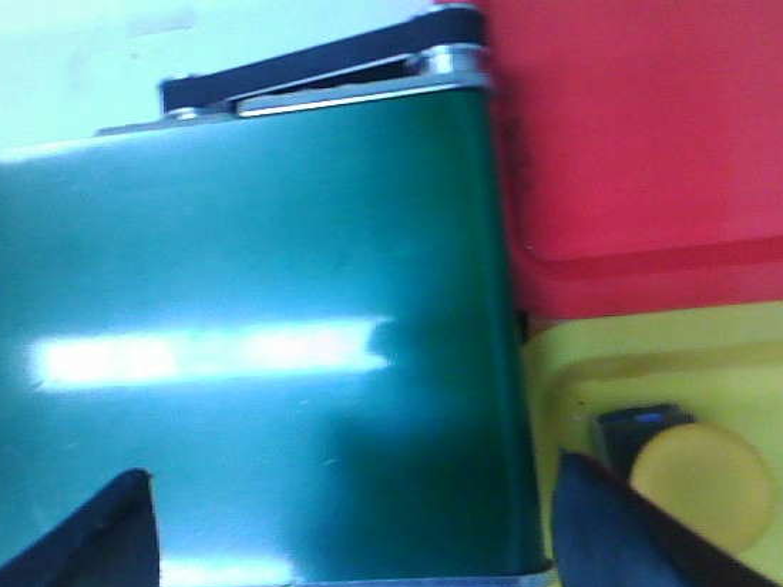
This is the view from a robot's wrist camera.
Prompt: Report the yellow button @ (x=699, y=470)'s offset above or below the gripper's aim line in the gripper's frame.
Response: Down by 3.3 cm

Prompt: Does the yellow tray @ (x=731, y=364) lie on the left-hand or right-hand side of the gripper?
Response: Right

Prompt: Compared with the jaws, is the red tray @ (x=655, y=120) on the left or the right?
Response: Right

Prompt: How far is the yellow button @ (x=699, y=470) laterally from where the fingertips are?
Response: Right by 9.4 cm

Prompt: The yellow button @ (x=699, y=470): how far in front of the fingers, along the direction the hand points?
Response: 6.6 cm

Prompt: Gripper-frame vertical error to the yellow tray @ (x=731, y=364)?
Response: Down by 3.0 cm

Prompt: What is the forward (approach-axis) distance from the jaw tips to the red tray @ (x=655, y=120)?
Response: 17.9 cm

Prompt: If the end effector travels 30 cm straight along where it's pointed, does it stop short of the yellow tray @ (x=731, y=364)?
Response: No

